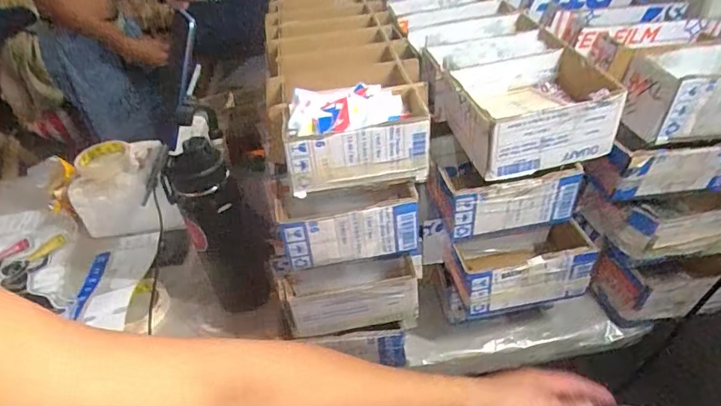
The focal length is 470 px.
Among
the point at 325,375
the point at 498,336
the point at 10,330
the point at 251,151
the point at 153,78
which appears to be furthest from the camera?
the point at 153,78

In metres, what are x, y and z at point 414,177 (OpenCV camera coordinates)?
(0.059, -0.029, 0.524)

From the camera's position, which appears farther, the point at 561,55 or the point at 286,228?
the point at 561,55

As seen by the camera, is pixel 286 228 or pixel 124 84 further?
pixel 124 84

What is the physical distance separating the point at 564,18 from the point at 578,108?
0.228 m

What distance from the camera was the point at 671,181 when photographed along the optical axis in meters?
0.558

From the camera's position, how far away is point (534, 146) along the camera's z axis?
0.504m

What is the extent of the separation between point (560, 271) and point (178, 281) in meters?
0.584

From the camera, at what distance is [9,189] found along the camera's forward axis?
1.050 m

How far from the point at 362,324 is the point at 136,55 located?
1.221 m

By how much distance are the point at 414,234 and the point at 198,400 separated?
0.294 meters

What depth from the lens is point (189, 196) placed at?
0.578 m

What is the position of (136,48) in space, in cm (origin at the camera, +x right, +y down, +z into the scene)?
(-65.0, -44.8, 137.3)

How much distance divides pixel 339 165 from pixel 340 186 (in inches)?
1.21

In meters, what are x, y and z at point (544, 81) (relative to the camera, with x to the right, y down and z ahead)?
(0.232, -0.153, 0.597)

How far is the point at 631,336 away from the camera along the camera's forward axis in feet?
2.075

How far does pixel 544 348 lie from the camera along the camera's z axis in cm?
63.4

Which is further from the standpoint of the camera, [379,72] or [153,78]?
[153,78]

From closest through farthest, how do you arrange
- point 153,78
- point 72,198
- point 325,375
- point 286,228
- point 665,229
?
point 325,375 → point 286,228 → point 665,229 → point 72,198 → point 153,78

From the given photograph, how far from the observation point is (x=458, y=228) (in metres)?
0.545

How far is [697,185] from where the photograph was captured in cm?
57.0

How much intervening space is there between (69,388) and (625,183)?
22.30 inches

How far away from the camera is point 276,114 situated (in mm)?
530
